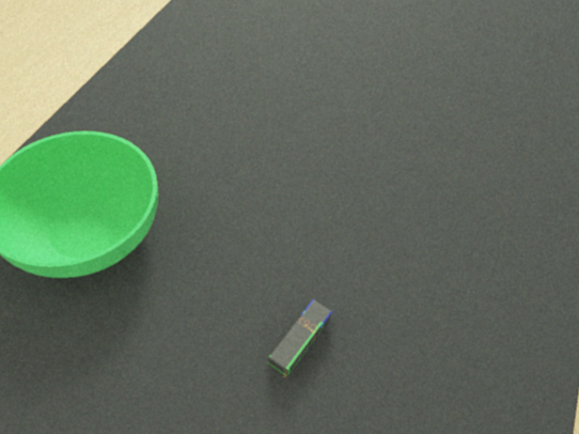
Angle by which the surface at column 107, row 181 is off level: 36 degrees
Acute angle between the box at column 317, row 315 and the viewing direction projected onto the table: 30 degrees
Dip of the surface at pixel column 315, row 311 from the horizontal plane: 0 degrees
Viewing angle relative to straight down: 38 degrees
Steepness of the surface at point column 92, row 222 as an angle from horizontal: 0 degrees
